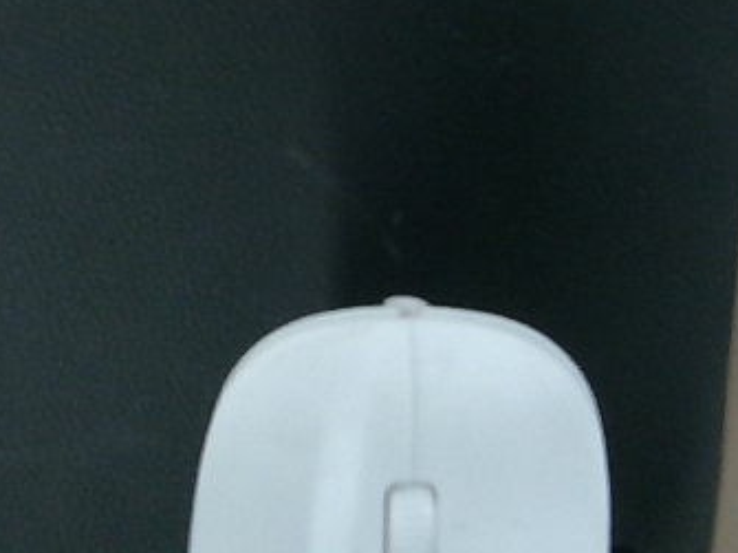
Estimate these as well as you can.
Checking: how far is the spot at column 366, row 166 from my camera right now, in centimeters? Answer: 17.8 centimeters from the camera.
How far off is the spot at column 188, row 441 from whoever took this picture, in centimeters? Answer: 19.2 centimeters, roughly.
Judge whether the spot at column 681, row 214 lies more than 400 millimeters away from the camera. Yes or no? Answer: No.
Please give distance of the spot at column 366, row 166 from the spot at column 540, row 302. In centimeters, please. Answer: roughly 4.1 centimeters
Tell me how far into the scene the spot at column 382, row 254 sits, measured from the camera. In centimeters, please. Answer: About 18.3 centimeters.
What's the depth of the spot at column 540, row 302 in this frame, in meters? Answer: It's roughly 0.189 meters from the lens.
